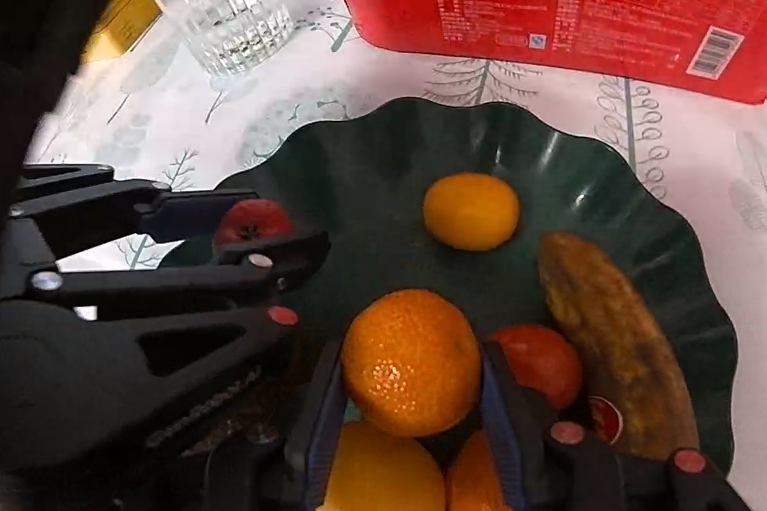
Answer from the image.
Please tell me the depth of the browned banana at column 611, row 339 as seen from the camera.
12.1 cm
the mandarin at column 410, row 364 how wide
3.7 cm
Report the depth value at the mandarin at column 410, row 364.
10.1 cm
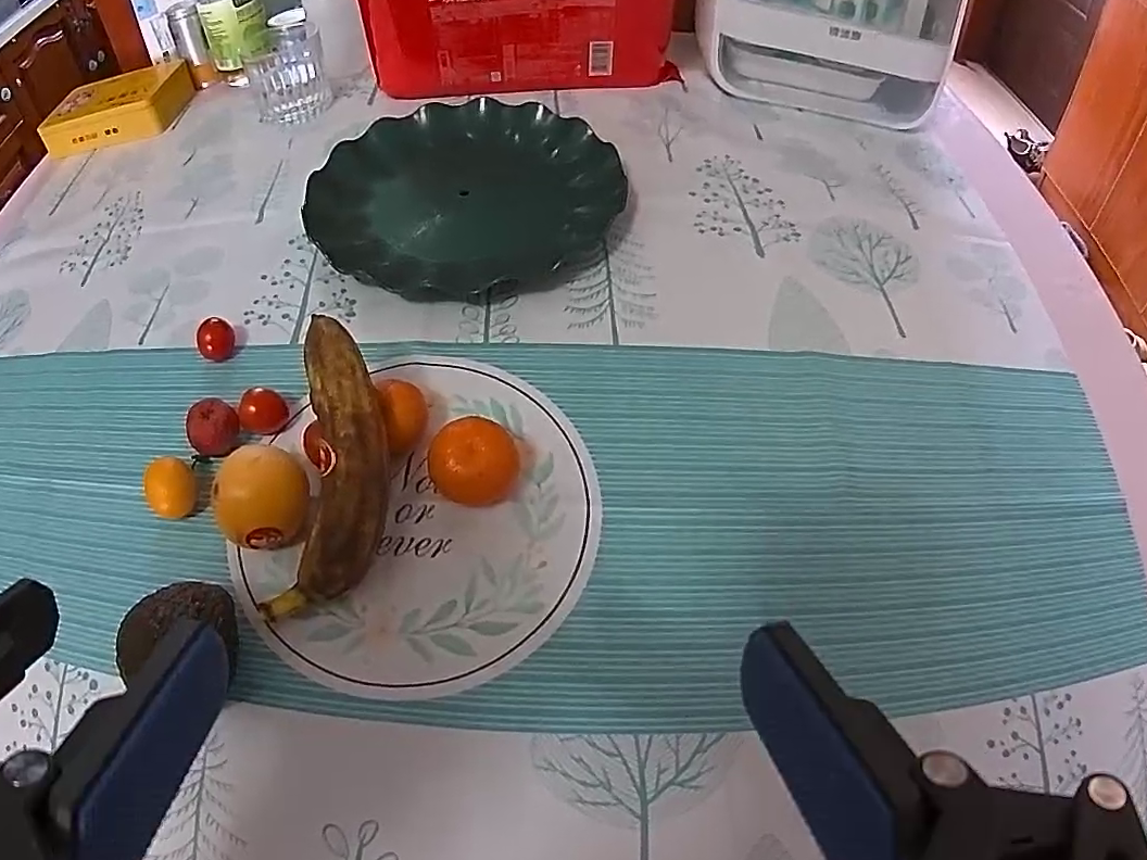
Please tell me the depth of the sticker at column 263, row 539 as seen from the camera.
32.4 cm
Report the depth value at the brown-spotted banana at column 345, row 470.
31.3 cm
